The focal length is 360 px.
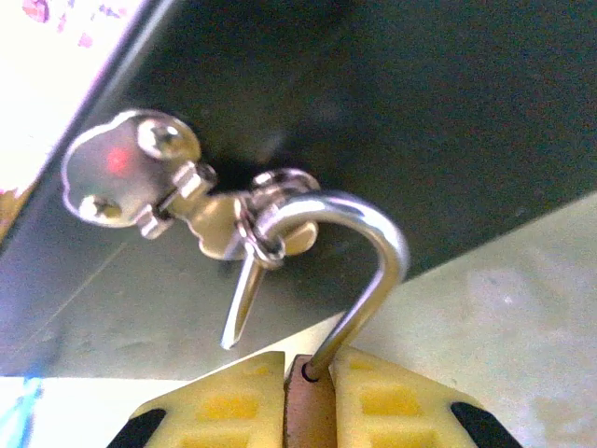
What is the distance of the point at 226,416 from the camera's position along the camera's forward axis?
71 mm

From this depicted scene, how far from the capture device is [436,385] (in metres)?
0.07

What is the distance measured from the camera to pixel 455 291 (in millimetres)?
89

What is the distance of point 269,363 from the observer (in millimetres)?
81

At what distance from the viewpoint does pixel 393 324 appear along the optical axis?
0.10 meters

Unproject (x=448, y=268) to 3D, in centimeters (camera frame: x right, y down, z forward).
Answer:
(3.8, 1.1, 9.2)

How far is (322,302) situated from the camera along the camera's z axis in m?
0.10

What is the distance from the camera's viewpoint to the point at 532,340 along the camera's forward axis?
7.5 cm

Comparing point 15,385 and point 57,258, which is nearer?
point 57,258

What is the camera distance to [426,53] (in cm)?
4.3

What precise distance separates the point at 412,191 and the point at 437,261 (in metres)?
0.04

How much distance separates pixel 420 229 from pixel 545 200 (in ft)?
0.09

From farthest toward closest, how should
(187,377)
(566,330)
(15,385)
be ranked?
(15,385)
(187,377)
(566,330)

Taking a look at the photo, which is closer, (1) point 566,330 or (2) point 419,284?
(1) point 566,330

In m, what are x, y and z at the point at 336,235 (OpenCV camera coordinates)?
(0.006, 0.002, 0.067)

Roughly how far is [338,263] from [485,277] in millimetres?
37

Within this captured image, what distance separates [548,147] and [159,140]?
0.201 feet

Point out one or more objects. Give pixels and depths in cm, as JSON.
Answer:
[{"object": "hasp", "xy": [126, 173], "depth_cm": 4.8}, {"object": "padlock", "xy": [390, 245], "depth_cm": 5.3}]
